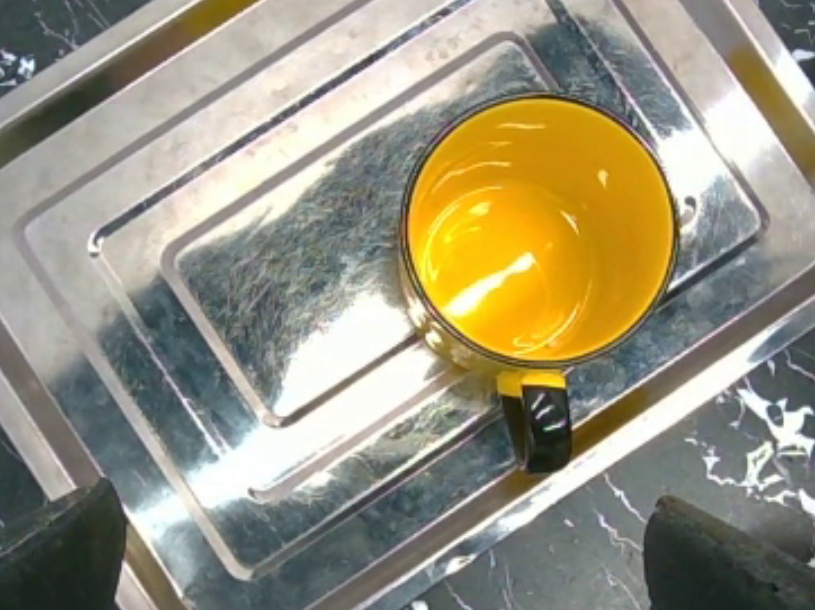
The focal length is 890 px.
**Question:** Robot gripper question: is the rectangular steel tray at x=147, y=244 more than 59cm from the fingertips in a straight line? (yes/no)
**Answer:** No

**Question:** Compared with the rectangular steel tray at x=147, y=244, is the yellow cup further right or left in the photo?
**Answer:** Right

